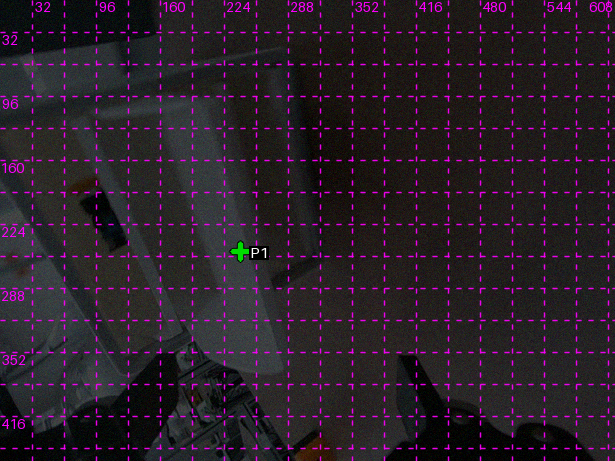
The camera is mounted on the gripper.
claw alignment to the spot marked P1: 53 mm to the left / 32 mm up
